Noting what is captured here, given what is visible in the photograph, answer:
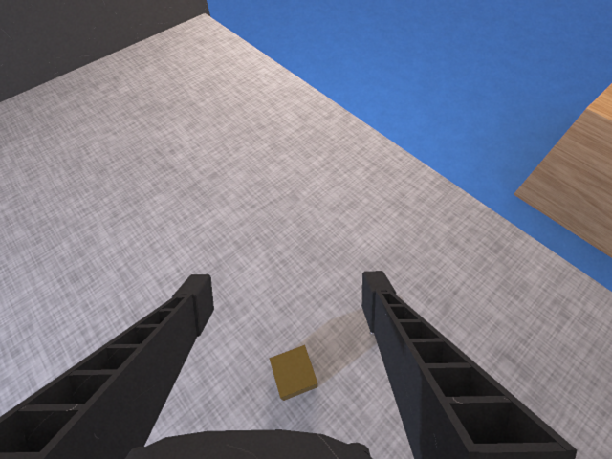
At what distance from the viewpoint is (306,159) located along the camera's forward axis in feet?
1.675

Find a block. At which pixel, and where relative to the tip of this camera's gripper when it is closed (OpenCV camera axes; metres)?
[293,373], offset (-0.003, 0.108, 0.157)

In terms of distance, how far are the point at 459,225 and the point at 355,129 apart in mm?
223

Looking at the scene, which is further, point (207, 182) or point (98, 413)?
point (207, 182)

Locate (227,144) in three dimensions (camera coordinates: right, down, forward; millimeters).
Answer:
(-126, -135, 530)

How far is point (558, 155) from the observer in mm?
1008

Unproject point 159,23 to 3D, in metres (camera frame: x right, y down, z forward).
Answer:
(-0.306, -0.429, 0.691)

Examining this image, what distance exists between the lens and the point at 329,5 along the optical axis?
1936 mm

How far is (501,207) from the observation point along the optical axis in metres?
1.185

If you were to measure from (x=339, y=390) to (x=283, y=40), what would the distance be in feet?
6.043

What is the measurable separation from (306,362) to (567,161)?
1.089m

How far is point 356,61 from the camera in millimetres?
1650

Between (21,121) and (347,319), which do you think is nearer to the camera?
(347,319)

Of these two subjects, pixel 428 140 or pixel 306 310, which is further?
pixel 428 140

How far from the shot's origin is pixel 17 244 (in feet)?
1.459

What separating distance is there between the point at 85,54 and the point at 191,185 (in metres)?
0.403

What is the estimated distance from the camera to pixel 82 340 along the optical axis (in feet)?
1.238

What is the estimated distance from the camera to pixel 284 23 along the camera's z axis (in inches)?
72.71
